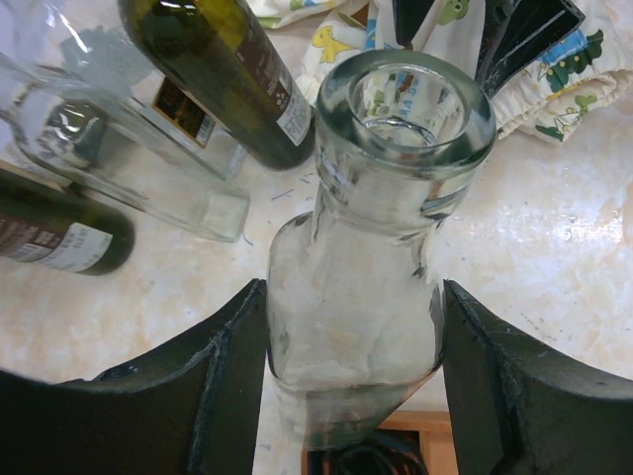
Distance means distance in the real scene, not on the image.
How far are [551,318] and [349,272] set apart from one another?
28.0 cm

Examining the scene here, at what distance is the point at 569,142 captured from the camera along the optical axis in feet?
1.148

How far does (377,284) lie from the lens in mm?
113

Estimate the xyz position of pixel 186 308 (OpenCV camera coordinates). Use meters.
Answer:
(-0.125, 0.069, 0.427)

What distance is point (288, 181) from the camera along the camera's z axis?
42.7 cm

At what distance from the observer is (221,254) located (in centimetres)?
43.0

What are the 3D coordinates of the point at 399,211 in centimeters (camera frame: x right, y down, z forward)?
(1.9, -0.6, 9.6)

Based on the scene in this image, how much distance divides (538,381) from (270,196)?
0.379 m

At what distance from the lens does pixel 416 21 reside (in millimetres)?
322

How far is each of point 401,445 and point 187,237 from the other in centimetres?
28.8

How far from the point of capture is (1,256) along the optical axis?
368mm

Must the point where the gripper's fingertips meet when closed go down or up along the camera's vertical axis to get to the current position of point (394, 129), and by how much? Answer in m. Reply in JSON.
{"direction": "up", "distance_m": 0.047}

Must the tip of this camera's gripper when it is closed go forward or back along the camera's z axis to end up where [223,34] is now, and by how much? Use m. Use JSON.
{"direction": "forward", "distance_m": 0.124}

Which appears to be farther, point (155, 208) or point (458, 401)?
point (155, 208)

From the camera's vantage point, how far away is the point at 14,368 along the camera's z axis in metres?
0.472

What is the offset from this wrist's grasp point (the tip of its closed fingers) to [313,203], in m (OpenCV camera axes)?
(-0.017, -0.052, 0.264)

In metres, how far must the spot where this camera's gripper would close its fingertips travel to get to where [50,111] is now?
0.225

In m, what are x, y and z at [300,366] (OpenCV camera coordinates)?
(-0.005, 0.039, 0.129)

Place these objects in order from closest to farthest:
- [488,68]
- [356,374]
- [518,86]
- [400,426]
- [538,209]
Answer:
[356,374] < [488,68] < [400,426] < [518,86] < [538,209]

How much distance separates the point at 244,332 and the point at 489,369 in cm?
5.7

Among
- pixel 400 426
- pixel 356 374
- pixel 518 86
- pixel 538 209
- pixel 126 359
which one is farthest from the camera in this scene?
pixel 126 359

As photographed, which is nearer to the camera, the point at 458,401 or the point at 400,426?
the point at 458,401

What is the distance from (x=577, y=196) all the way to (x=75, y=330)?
497 millimetres

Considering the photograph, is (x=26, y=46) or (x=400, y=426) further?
(x=400, y=426)

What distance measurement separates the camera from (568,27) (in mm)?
238

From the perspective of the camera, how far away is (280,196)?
16.74 inches
